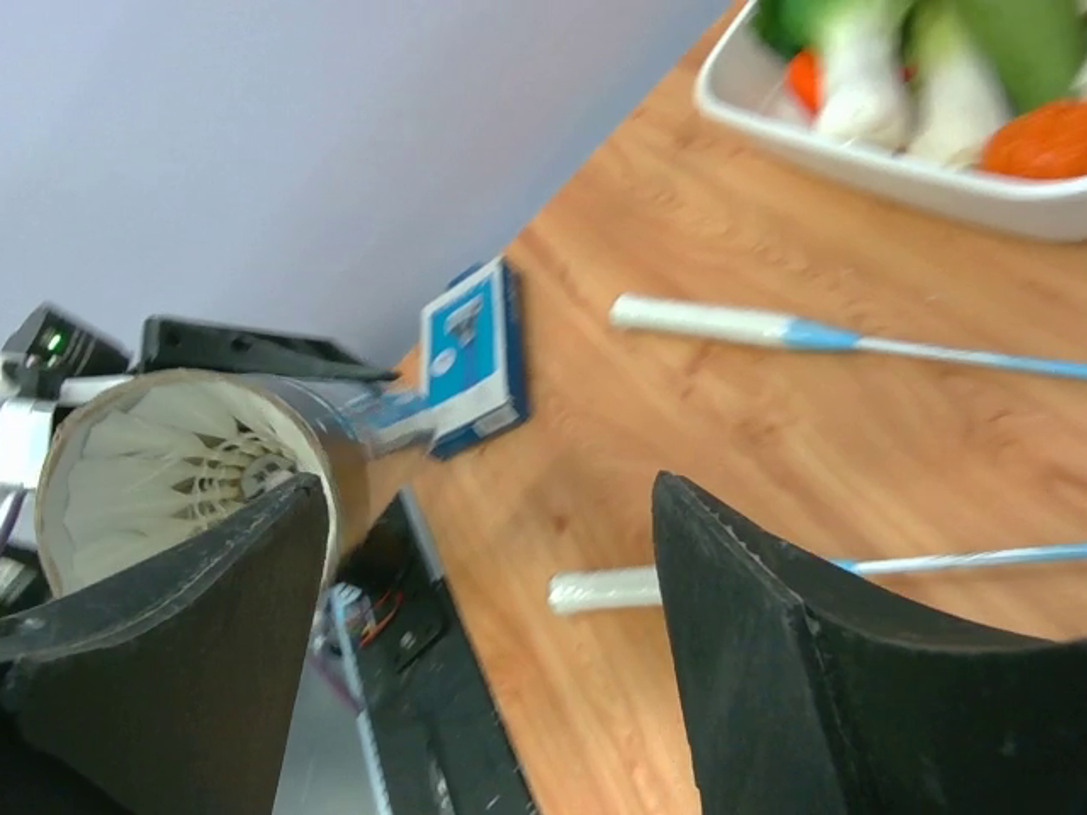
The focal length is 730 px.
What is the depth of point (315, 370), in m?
0.374
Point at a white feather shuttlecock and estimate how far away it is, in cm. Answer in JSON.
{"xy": [180, 445], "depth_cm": 17.1}
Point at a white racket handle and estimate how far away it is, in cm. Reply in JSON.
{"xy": [749, 326], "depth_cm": 51.8}
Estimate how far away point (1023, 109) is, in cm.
44.2
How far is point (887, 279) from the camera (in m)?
0.488
